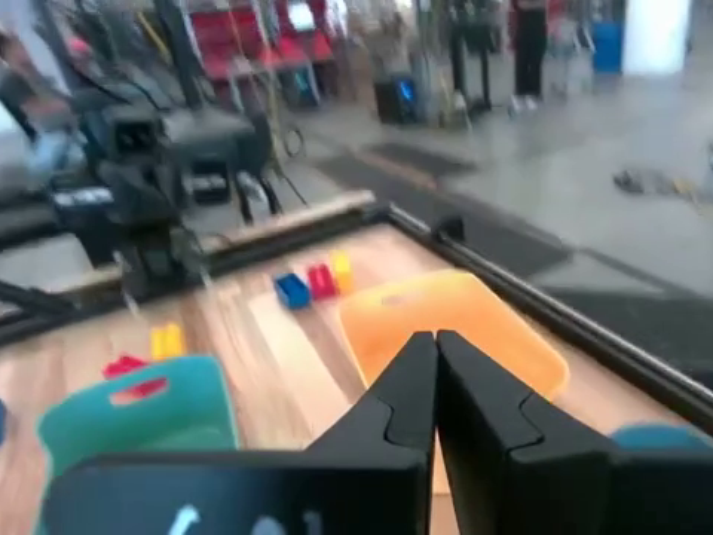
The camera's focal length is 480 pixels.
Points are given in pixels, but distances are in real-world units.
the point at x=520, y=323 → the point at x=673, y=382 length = 6 inches
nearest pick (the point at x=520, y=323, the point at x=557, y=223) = The point at x=520, y=323
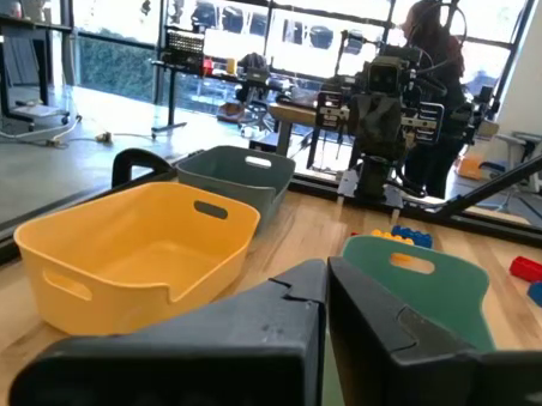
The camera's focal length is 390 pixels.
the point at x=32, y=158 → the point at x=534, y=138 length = 160 inches
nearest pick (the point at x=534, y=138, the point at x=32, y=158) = The point at x=32, y=158
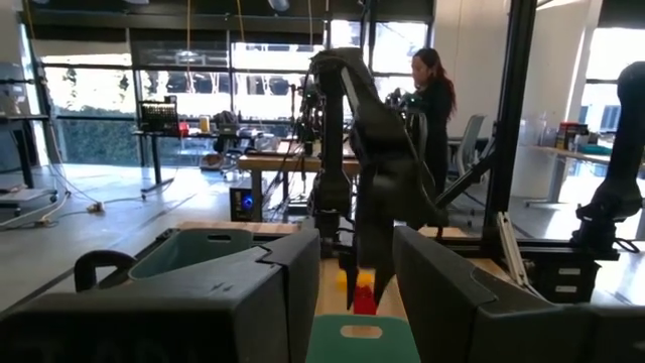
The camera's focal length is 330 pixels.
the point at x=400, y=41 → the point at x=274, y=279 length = 173 inches
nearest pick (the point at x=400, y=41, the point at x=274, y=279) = The point at x=274, y=279
